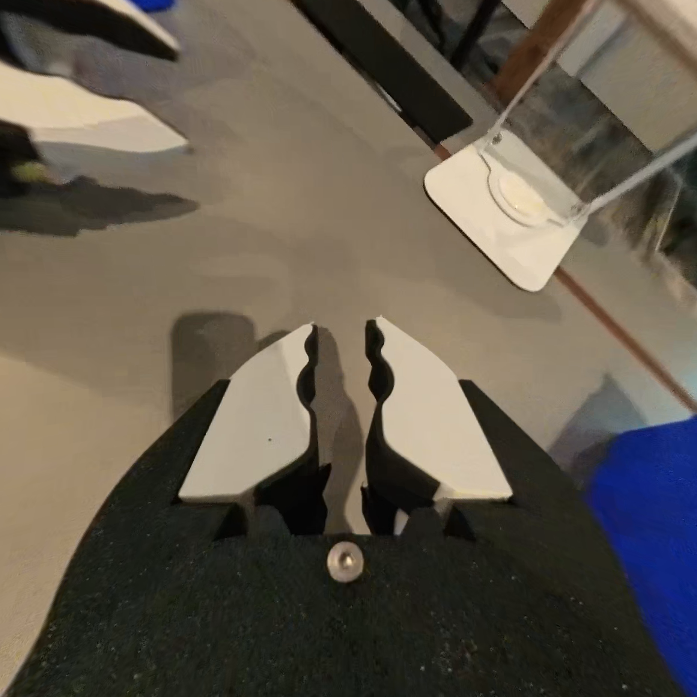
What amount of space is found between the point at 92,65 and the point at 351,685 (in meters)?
0.371

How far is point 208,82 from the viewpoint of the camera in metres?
0.263

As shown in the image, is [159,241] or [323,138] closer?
[159,241]

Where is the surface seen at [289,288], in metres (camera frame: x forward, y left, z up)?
(0.219, 0.042, 0.043)

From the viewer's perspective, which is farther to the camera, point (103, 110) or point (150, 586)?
point (103, 110)

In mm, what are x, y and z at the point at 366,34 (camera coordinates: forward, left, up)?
(380, -23, 386)

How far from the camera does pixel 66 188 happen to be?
190 mm

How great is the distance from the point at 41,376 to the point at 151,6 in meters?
0.328

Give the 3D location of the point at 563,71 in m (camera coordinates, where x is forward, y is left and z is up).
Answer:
(2.598, -1.815, 2.328)

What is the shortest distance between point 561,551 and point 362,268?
221 mm

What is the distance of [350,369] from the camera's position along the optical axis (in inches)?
8.34

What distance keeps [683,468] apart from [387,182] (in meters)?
0.316

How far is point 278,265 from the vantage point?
222 mm

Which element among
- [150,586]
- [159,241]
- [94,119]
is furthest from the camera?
[159,241]

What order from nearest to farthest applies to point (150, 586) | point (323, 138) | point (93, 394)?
point (150, 586), point (93, 394), point (323, 138)

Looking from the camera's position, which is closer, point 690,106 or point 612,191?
point 612,191

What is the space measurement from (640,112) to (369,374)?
12.563 feet

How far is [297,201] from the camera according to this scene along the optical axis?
0.820ft

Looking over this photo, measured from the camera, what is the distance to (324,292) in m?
0.228

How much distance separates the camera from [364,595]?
0.144 feet

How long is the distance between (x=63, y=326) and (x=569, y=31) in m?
0.437

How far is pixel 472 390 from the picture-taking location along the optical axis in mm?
88

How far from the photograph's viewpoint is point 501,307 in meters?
0.287
